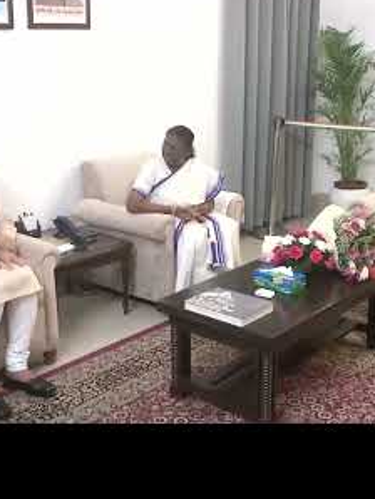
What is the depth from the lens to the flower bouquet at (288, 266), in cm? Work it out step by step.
Edges: (259, 268), (332, 267)
Actual size across the line of sight ≈ 30.9 cm
Size in the image = √((332 − 259)² + (268 − 267)²) = 73 px
Focal length ≈ 660 px
Depth = focal length × actual size ÷ size in the image = 660 × 30.9 ÷ 73 = 279.4 cm
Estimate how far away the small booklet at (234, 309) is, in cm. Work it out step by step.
Edges: (189, 297), (266, 315)
Actual size across the line of sight ≈ 29.6 cm
Size in the image = √((266 − 189)² + (315 − 297)²) = 79 px
Depth = focal length × actual size ÷ size in the image = 660 × 29.6 ÷ 79 = 247.3 cm
